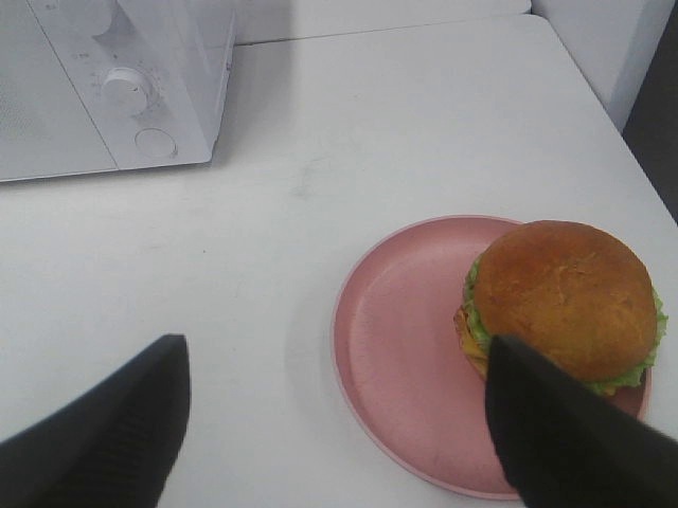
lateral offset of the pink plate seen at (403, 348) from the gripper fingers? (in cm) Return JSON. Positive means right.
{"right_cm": 5.0}
